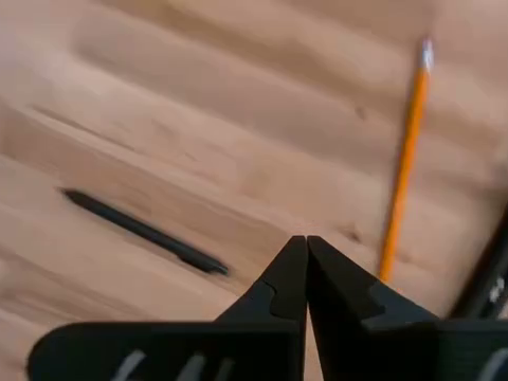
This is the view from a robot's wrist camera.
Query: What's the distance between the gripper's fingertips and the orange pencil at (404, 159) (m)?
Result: About 0.167 m.
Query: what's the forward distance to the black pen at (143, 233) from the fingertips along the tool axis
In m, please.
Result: About 0.150 m.
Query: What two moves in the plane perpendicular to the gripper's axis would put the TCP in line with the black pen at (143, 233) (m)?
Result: Left by 0.117 m / down by 0.073 m.
